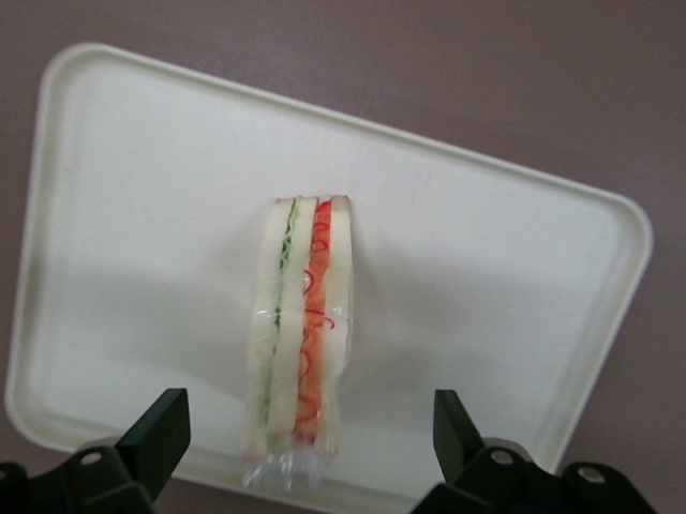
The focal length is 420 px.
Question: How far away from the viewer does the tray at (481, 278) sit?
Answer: 274 millimetres.

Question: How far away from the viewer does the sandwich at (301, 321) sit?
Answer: 209 millimetres.

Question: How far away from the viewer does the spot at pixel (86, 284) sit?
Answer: 274 millimetres.

